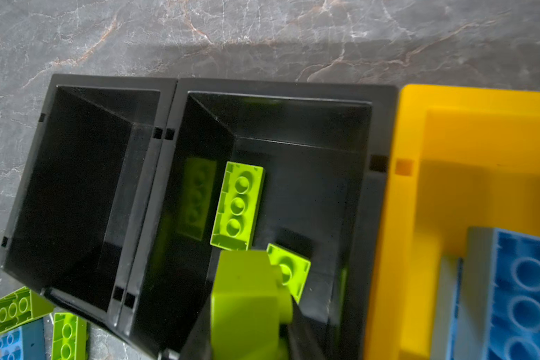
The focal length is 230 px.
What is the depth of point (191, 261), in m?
0.167
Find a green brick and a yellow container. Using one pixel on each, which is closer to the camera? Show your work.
Green brick: at (243, 176), depth ≈ 18.3 cm
Yellow container: at (495, 160), depth ≈ 13.4 cm
Compare the depths: 13.4 < 18.3
Answer: yellow container
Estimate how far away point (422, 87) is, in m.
0.100
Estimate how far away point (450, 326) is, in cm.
12.3
